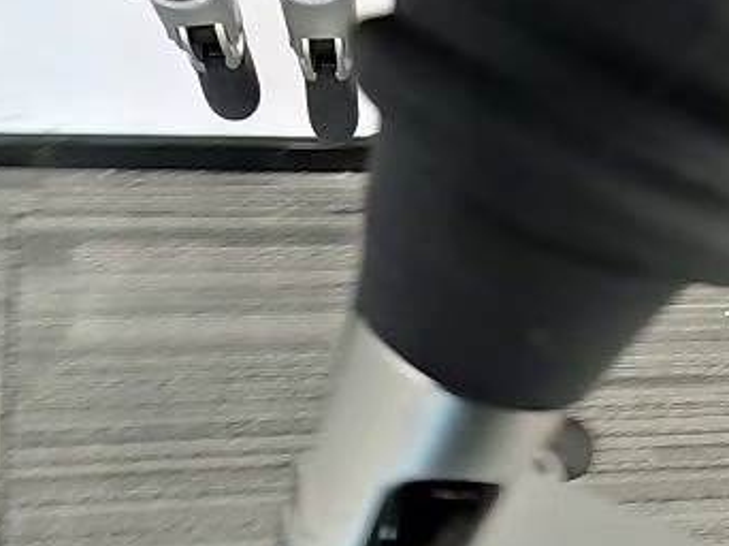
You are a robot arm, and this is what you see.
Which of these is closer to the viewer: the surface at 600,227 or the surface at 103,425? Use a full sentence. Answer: The surface at 600,227 and the surface at 103,425 differ in depth, and the closer of them is the surface at 600,227.
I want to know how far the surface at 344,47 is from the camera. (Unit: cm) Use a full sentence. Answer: The range from the camera to the surface at 344,47 is 15.0 cm.
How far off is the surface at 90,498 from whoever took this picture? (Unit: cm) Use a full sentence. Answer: From the viewpoint of this photo, the surface at 90,498 is 51.5 cm away.
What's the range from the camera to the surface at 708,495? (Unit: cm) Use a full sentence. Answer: Relative to the camera, the surface at 708,495 sits at a depth of 59.5 cm.
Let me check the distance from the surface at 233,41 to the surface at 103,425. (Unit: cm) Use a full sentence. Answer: A straight line from the surface at 233,41 to the surface at 103,425 would be 44.2 cm long.
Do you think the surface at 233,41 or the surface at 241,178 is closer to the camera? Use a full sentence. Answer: Measured from the camera, the closer of the surface at 233,41 and the surface at 241,178 is the surface at 233,41.
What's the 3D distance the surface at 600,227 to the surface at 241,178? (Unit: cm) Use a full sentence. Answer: Measured in 3D, the distance from the surface at 600,227 to the surface at 241,178 is 53.0 cm.
